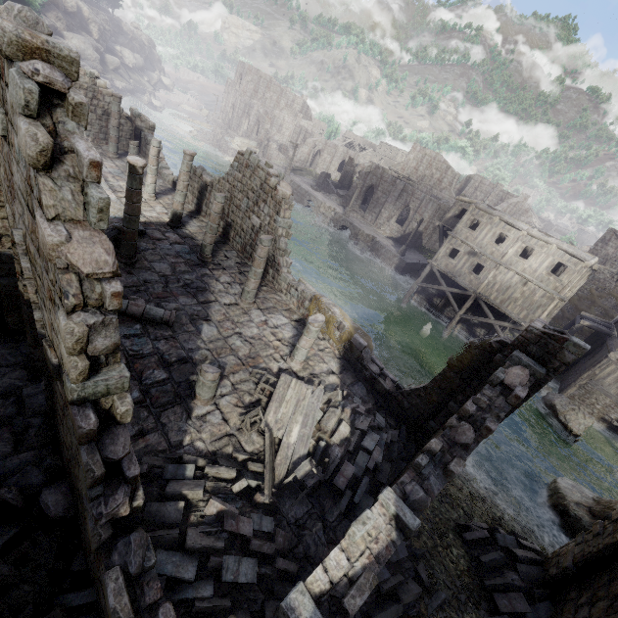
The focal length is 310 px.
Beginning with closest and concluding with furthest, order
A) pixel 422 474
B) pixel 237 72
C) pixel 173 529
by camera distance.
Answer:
pixel 173 529, pixel 422 474, pixel 237 72

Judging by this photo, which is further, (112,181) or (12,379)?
(112,181)

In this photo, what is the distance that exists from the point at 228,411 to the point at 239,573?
4.01 metres

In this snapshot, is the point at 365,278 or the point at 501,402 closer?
the point at 501,402

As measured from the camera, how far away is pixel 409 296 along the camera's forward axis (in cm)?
2990

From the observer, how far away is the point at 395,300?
1192 inches

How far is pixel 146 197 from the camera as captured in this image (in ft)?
60.4

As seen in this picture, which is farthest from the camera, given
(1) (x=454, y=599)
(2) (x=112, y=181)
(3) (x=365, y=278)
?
(3) (x=365, y=278)

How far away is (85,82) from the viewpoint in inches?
818

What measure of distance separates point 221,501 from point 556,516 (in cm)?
1573

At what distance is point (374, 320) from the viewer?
25.1 m

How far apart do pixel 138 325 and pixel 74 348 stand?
22.2ft

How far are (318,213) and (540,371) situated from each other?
1532 inches

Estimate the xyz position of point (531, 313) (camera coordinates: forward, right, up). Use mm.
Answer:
(23383, 16599, -346)

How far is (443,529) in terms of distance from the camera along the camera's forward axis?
10.2 m

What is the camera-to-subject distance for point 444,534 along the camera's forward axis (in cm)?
990

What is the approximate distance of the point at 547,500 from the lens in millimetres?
14475

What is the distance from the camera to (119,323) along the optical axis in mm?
9999

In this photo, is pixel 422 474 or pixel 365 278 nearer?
pixel 422 474

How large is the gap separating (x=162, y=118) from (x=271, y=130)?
2661 cm

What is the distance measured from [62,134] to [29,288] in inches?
96.0

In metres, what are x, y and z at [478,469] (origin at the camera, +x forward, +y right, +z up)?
(15.06, 8.16, -7.73)

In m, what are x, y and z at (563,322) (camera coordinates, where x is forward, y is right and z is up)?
(35.42, 28.81, -1.52)
